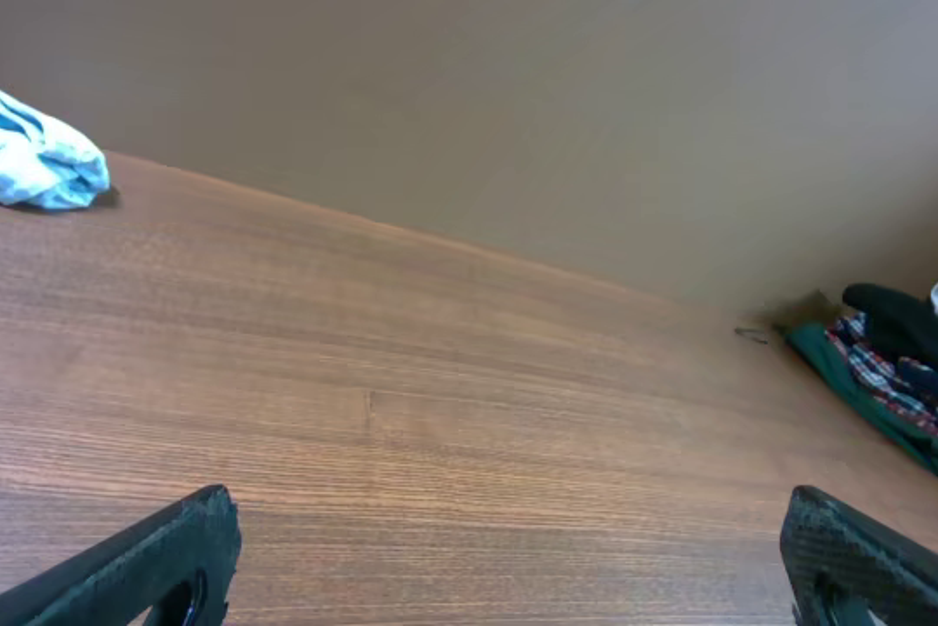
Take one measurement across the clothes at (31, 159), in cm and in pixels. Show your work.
Physical span: about 6.8 cm
Opposite edges: (25, 206), (38, 111)
Apparent span = sqrt((38 - 25)^2 + (206 - 111)^2) = 96 px
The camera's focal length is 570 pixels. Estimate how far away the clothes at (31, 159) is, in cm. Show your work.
Depth = focal length * physical span / apparent span = 570 * 6.8 / 96 = 40.4 cm
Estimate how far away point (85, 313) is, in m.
0.335
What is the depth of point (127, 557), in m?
0.069
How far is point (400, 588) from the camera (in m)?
0.270
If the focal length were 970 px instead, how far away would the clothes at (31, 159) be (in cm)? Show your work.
Depth = focal length * physical span / apparent span = 970 * 6.8 / 96 = 68.7 cm
